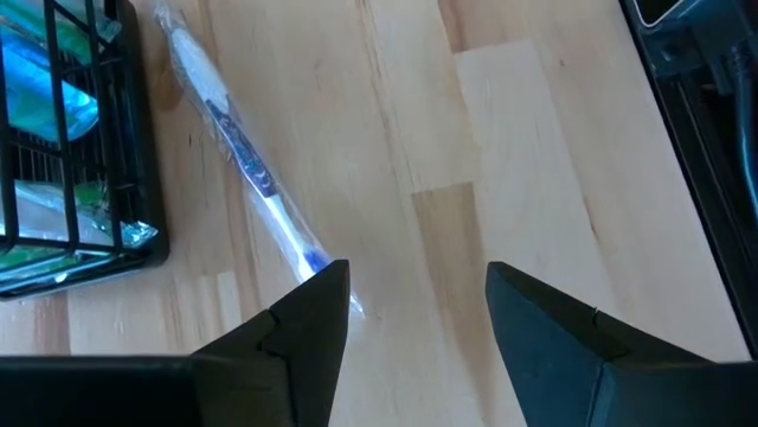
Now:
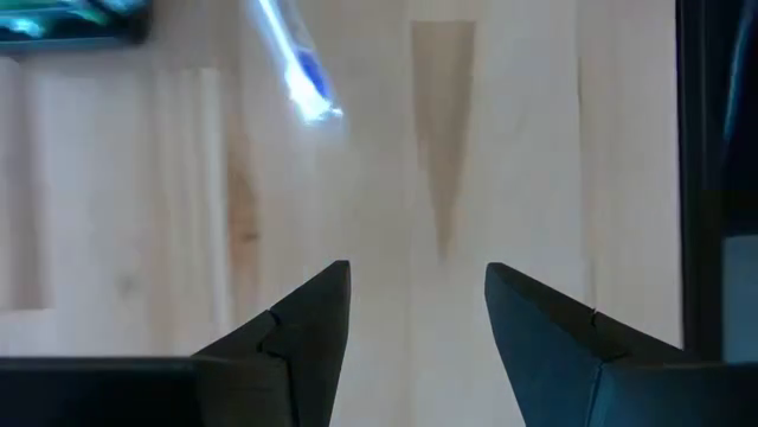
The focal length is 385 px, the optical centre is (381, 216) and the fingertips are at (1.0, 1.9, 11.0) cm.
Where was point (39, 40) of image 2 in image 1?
[74, 285]
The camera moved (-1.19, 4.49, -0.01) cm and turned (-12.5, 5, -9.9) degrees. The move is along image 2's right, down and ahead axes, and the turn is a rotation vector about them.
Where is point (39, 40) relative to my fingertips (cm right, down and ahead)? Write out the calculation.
In image 1: (74, 285)
Lens distortion: small
With the camera's turn undone = (74, 285) rotated by (12.5, -5, 9.9) degrees = (14, 142)
Shift in y = 142 - 40 = 102 px
Pixels from centre = 142 - 216 = -74 px
Depth = (focal length × move down - pixels from centre × move ahead) / shift = (385 × 4.49 - (-74) × (-0.01)) / 102 = (1728.65 - 0.74) / 102 = 1727.91 / 102 = 16.9 cm
Right of the camera ≈ -15.2 cm
Down from the camera ≈ -7.9 cm
Offset = (right, down, depth) - fingertips = (-15.2, -7.9, 16.9) - (1.0, 1.9, 11.0) = (-16.2, -9.8, 5.9) cm
Would the fingertips close on that exact spot? no
